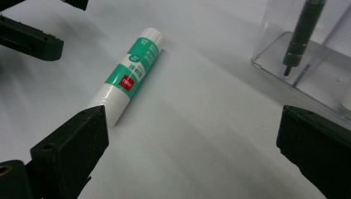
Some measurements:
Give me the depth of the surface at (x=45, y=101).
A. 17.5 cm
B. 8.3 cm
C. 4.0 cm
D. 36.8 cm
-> A
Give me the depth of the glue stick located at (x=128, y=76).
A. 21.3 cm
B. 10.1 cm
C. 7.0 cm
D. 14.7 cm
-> D
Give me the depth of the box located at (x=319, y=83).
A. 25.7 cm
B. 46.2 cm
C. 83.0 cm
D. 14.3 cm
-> D
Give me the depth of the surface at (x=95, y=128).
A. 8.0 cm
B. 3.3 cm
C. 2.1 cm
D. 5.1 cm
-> A
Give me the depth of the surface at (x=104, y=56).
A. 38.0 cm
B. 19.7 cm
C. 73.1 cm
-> B
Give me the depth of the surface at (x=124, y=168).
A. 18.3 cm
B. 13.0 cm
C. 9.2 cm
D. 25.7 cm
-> B
